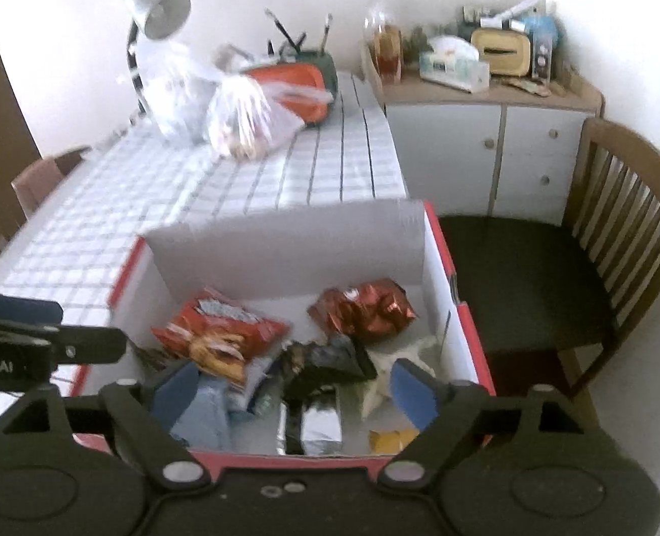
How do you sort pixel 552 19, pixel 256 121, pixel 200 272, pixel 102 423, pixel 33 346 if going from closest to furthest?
pixel 102 423, pixel 33 346, pixel 200 272, pixel 256 121, pixel 552 19

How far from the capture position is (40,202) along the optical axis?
2.656 feet

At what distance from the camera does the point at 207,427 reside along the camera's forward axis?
26.1 cm

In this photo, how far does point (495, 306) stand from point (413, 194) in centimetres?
35.0

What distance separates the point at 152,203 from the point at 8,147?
2.263 m

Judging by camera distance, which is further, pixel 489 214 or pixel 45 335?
pixel 489 214

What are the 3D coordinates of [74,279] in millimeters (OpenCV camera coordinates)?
(-374, 15, 461)

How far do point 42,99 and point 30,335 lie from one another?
1.404 meters

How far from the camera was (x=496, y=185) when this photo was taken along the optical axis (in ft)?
2.904

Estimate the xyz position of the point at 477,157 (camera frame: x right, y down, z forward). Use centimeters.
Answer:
(36.1, -26.6, 83.6)

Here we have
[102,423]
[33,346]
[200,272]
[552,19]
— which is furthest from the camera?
[552,19]

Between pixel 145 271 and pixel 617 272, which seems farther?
pixel 617 272

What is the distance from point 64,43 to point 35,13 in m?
0.187

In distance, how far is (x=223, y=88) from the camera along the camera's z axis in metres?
0.594

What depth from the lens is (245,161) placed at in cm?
64.8

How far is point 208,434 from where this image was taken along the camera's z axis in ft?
0.853

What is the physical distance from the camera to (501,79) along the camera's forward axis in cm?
81.5

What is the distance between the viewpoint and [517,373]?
0.979m

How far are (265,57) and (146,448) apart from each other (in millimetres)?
783

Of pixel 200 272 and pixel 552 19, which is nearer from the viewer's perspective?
pixel 200 272

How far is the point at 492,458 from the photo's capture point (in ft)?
0.186

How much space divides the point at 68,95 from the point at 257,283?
1.183m

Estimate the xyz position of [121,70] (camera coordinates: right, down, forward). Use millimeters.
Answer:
(-646, -637, 939)
